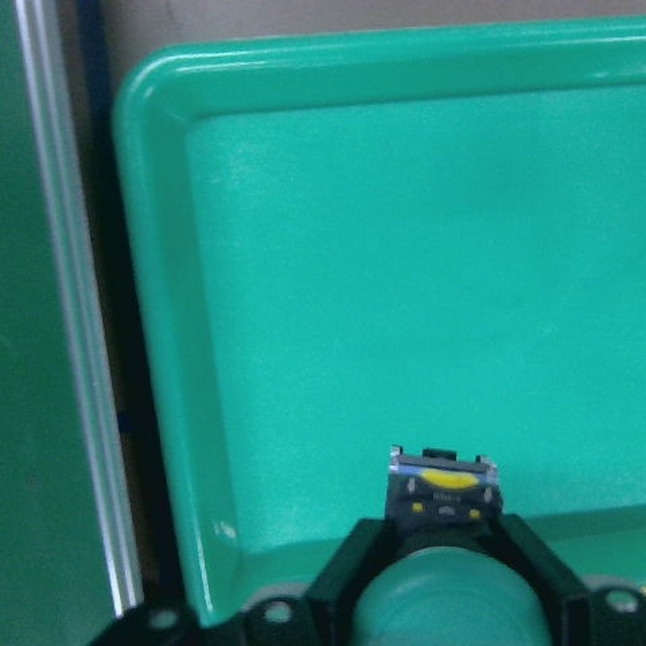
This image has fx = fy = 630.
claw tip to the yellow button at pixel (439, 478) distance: 2 centimeters
